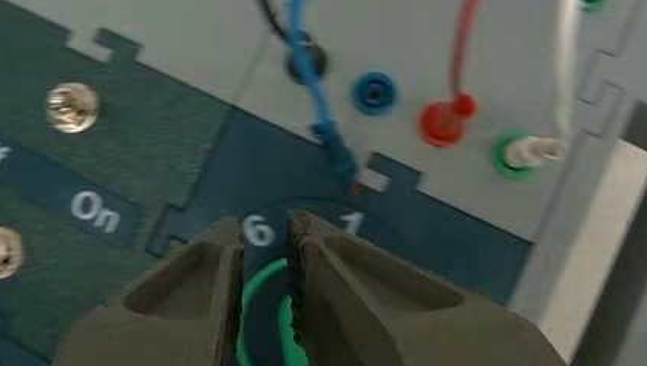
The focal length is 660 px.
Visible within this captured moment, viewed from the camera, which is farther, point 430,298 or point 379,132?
point 379,132

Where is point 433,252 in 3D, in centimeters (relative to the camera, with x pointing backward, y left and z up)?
(-20.4, -3.1, -2.0)

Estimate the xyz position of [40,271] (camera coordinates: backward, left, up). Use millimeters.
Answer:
(-204, 91, -29)

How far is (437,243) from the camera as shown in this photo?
205 millimetres

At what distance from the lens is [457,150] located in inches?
8.10

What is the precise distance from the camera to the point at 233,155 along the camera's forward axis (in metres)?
0.206

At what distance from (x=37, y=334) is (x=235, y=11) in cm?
12.2

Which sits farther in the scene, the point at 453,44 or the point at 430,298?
the point at 453,44

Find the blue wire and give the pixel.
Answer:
(331, 141)

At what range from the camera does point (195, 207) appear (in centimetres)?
20.5

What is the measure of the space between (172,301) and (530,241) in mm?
138

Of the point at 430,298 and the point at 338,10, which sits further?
the point at 338,10

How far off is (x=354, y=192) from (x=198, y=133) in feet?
0.171

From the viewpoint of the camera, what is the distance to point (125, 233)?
20.5cm

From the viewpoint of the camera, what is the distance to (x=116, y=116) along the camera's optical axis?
0.678 ft

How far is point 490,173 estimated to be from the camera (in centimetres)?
20.6

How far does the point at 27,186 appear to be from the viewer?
205 mm

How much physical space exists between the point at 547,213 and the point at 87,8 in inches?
6.24
